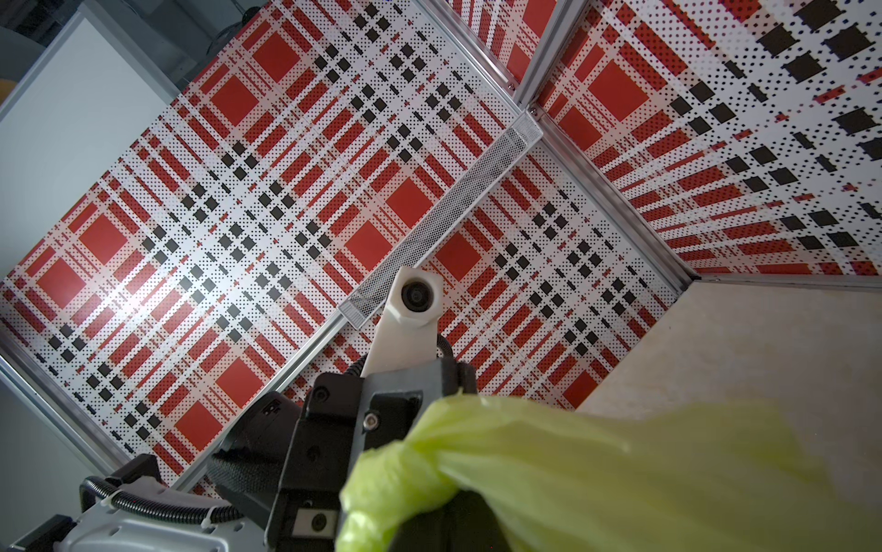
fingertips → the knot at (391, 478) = 3.2 cm
